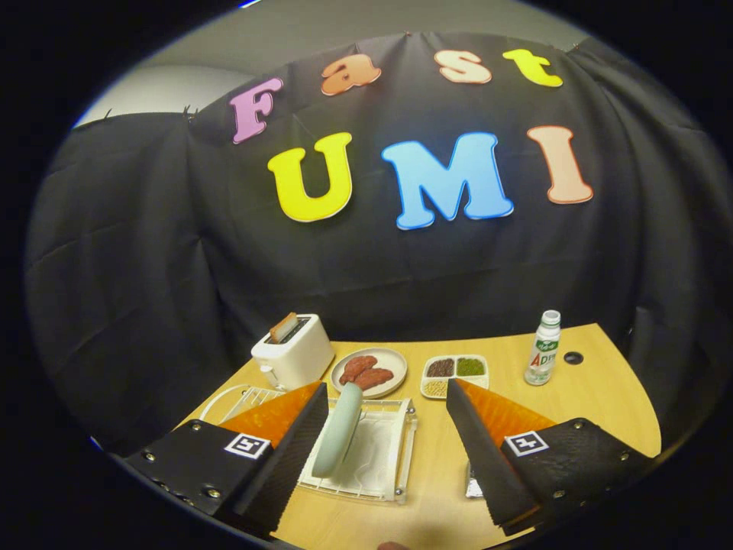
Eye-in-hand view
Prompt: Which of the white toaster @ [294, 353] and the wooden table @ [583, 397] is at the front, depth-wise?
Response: The wooden table.

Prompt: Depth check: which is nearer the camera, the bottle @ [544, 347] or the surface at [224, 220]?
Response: The bottle @ [544, 347].

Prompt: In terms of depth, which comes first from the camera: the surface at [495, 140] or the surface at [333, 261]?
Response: The surface at [495, 140].

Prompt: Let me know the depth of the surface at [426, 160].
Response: 24.9 inches.

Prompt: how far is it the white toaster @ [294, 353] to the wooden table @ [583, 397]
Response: 26.6 inches.

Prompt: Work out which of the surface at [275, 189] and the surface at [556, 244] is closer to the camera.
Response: The surface at [556, 244].

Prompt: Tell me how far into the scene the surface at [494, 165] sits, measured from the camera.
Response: 23.0 inches.

